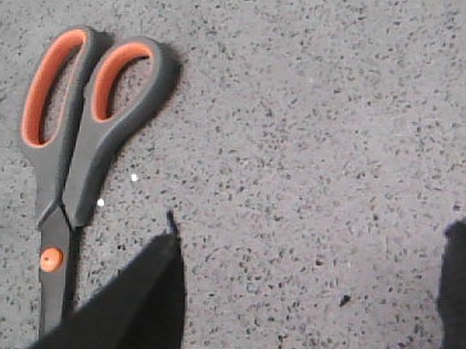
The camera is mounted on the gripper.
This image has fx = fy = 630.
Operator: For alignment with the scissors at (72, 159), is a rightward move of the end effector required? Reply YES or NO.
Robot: NO
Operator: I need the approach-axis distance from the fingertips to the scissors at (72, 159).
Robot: about 0.166 m
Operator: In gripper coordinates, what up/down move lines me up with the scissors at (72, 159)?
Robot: 0.055 m down
